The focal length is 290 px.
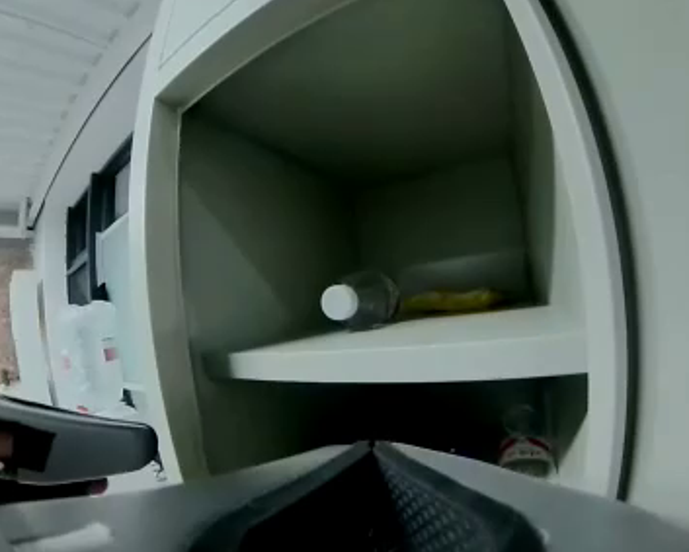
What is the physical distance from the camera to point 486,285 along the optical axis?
1.419 ft

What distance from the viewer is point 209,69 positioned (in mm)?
181

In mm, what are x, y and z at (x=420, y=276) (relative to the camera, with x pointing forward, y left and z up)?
(486, -128, 1)

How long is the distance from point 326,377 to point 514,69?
0.967ft

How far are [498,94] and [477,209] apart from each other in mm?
203

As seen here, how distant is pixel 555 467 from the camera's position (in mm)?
213

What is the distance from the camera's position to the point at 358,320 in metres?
0.279

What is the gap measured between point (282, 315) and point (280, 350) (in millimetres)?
130

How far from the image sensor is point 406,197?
501 mm

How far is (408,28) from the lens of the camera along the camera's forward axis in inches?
7.40

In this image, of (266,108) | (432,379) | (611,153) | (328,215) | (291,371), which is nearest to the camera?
(611,153)

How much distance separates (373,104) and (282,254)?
0.200 metres

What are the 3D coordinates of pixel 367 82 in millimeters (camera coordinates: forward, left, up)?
(253, -19, 182)

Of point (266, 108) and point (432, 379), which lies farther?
point (266, 108)

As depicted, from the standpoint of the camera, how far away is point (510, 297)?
41.0cm

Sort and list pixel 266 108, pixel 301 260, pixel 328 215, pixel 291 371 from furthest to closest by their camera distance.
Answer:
pixel 328 215, pixel 301 260, pixel 266 108, pixel 291 371

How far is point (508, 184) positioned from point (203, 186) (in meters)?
0.421

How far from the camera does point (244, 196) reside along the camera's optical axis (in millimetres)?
316

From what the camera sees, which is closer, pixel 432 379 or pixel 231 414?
pixel 432 379

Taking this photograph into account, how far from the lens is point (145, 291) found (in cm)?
18.5

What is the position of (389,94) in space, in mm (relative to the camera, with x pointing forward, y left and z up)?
(273, -42, 184)

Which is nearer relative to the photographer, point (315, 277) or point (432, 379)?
point (432, 379)

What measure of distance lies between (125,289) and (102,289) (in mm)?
474
